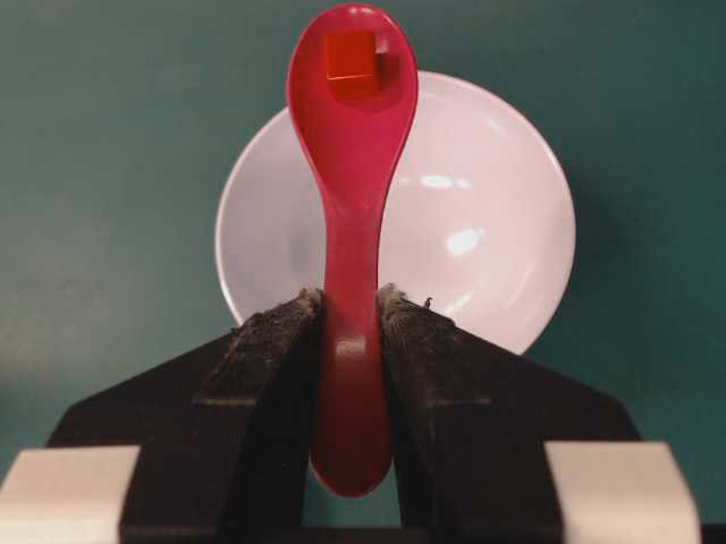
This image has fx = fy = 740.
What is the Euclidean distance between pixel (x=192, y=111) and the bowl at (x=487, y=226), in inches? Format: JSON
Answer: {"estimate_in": 7.3}
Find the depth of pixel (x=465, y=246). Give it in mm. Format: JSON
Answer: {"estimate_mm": 372}
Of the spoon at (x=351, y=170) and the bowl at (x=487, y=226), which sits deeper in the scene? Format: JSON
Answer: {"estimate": "bowl"}
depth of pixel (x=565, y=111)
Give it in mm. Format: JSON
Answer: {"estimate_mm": 400}
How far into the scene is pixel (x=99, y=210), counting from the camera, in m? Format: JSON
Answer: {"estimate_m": 0.412}
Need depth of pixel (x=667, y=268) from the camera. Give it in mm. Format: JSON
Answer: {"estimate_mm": 368}
